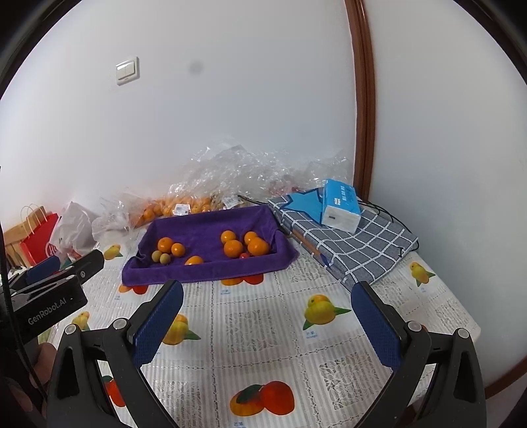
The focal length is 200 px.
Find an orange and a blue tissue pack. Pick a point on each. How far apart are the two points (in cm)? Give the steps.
Orange: pixel (257, 247), depth ≈ 40.4 cm
Blue tissue pack: pixel (341, 210), depth ≈ 43.8 cm
Gap in the image plane ≈ 20.4 cm
Depth gap = 43.8 - 40.4 = 3.4 cm
Straight-line distance = √(gap in the image plane² + depth gap²) = √(20.4² + 3.4²) = 20.7 cm
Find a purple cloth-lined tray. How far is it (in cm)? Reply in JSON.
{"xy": [198, 232], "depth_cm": 51.3}
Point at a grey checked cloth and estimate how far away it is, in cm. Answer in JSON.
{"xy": [366, 254], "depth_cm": 38.3}
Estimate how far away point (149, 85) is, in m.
0.460
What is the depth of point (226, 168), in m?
0.633
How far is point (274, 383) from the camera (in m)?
0.210
